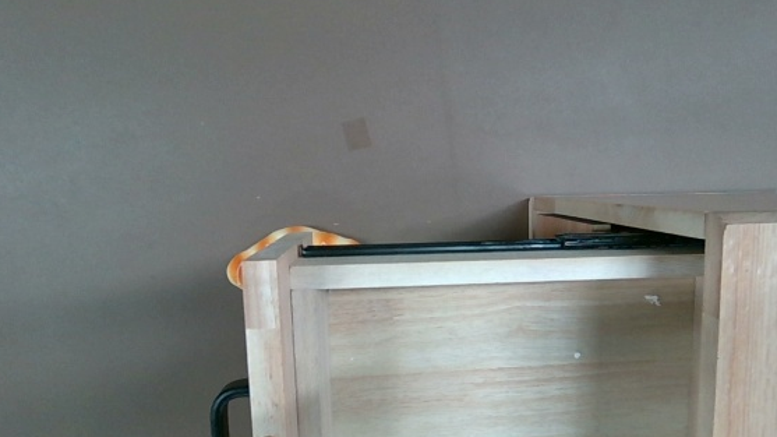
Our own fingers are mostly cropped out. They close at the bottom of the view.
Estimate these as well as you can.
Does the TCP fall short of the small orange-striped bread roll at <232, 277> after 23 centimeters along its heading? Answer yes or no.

yes

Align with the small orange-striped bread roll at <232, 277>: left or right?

left

